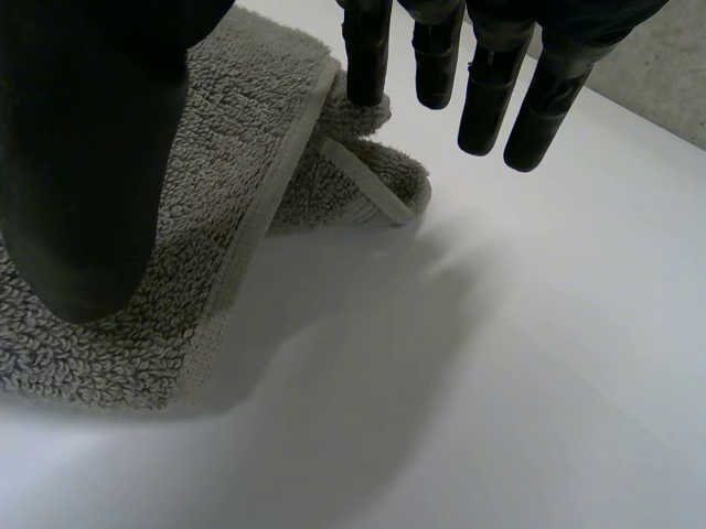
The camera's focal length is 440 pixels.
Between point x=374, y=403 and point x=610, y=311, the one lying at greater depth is point x=610, y=311.
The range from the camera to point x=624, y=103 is 58.3 cm.
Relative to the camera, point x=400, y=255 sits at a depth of 33.5 cm.
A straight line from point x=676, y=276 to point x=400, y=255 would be 25.2 cm long.
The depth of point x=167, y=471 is 21.8 cm.
